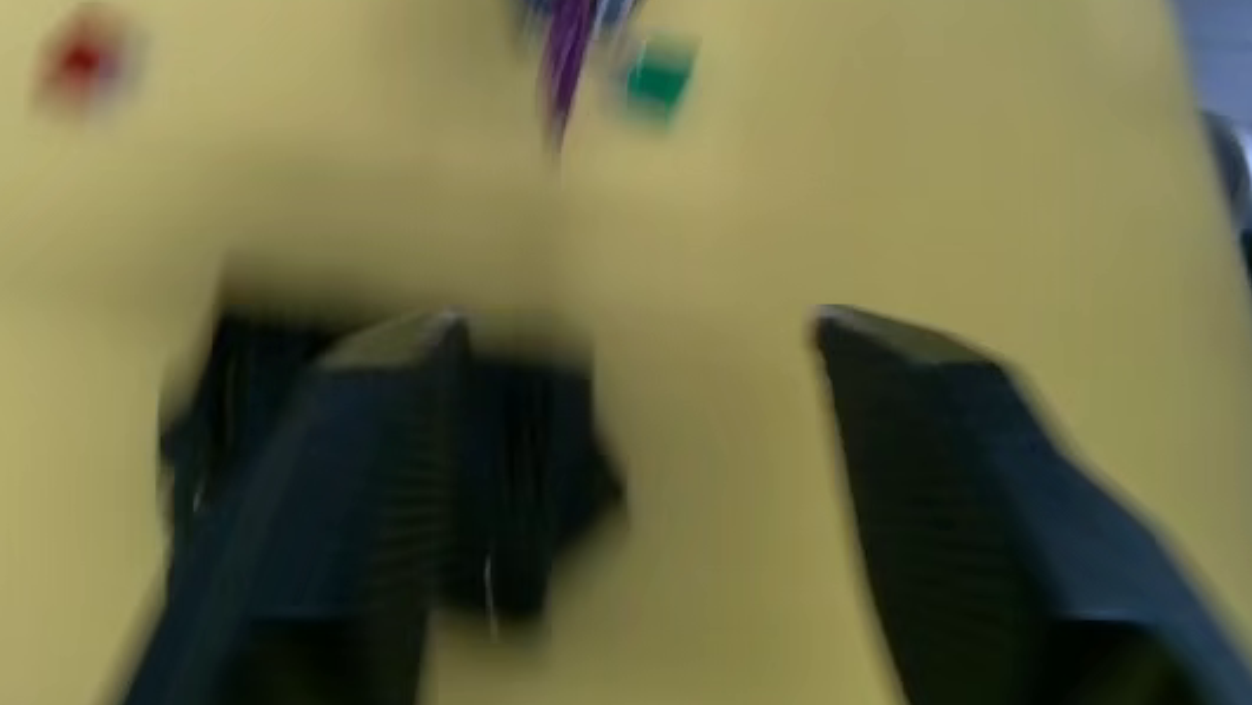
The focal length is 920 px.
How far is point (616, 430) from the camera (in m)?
0.17
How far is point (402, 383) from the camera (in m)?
0.07
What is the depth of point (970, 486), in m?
0.07
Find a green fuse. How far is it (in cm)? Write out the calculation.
Position in the image: (659, 76)
Edges: (631, 68), (684, 86)
Size in the image = √((684 − 631)² + (86 − 68)²) = 56 px
Actual size ≈ 1.4 cm
Distance from the camera = focal length × actual size / size in the image = 920 × 1.4 / 56 = 23.0 cm
